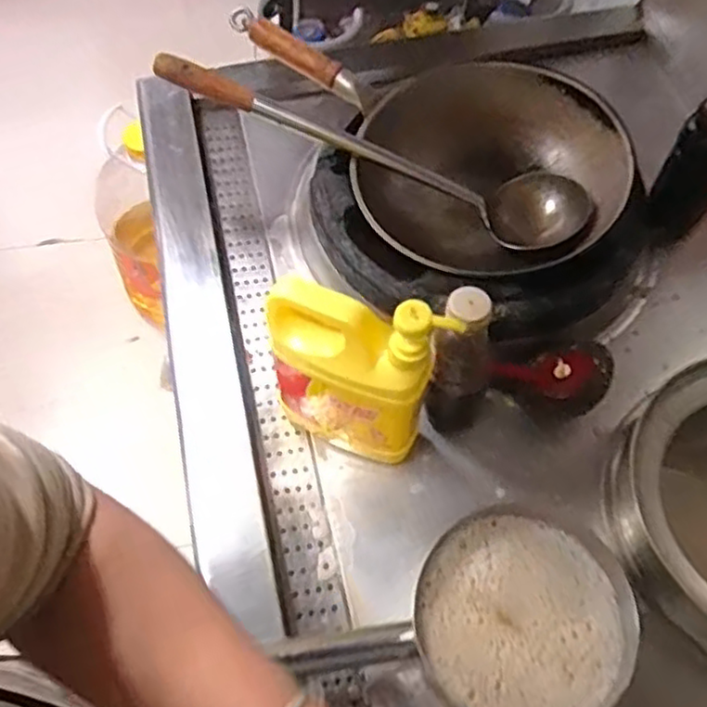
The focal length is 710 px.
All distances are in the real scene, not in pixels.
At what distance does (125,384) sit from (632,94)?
1.189 m

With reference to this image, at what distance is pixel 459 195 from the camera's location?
843mm

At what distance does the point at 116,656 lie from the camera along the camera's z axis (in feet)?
1.123

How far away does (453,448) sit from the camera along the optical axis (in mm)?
760

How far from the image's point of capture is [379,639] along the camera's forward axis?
606 mm

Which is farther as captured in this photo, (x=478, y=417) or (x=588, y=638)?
(x=478, y=417)

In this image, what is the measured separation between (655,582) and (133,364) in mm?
1230

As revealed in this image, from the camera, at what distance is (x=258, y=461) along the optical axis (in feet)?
2.464

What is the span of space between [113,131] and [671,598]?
3.794 feet

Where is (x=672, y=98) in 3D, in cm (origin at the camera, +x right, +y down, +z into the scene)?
(47.6, -38.0, 105.9)

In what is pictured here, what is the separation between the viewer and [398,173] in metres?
0.837

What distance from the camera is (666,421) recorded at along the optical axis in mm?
739

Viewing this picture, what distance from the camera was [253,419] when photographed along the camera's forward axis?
2.542 ft

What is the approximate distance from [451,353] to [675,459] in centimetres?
35.1

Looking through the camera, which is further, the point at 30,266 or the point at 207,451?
the point at 30,266

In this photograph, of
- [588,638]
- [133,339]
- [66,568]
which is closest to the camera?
[66,568]

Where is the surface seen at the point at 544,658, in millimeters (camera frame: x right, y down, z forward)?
(164, 262, 609)

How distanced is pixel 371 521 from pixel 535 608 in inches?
7.08

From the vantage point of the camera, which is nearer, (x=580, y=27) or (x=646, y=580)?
(x=646, y=580)

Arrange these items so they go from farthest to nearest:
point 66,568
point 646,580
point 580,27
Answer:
point 580,27 > point 646,580 > point 66,568

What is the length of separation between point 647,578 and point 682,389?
197 mm

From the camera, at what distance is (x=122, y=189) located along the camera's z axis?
1483 millimetres

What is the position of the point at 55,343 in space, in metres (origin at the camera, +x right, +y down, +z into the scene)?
(-0.693, -0.023, 1.648)
